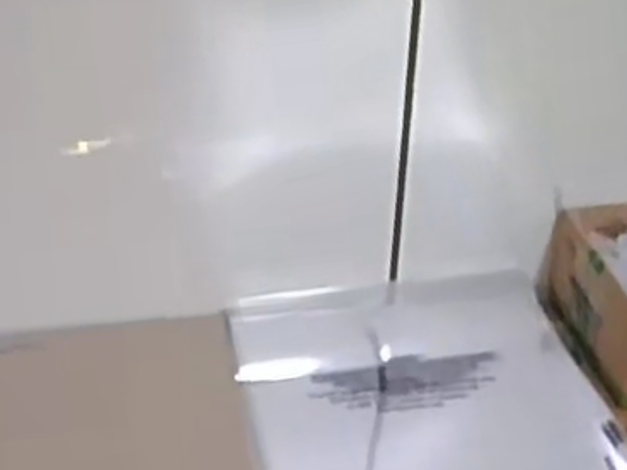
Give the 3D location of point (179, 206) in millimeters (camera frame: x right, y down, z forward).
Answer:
(-86, -18, 725)

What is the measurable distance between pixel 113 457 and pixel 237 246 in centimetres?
16.1

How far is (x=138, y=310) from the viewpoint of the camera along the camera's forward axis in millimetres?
722

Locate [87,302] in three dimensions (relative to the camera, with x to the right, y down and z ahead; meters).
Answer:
(-0.140, 0.041, 0.708)

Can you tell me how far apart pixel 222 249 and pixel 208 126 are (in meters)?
0.09

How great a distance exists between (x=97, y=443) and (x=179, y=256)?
13.3cm

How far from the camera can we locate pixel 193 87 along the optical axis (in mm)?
693

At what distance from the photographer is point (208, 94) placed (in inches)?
27.41

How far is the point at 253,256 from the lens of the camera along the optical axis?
0.74 metres

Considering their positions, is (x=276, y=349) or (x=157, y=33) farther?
(x=276, y=349)

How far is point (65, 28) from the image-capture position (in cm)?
65.6

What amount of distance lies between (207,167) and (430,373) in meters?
0.19

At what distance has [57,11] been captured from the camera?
652 mm

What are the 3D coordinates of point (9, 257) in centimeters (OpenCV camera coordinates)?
(-18.2, 1.3, 68.6)

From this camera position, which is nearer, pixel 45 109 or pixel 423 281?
pixel 45 109

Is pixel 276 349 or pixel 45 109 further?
pixel 276 349

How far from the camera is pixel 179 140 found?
2.321 ft

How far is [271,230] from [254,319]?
0.200 feet

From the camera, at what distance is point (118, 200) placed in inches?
27.83

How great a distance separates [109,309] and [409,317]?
194mm

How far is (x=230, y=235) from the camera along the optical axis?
73.8cm
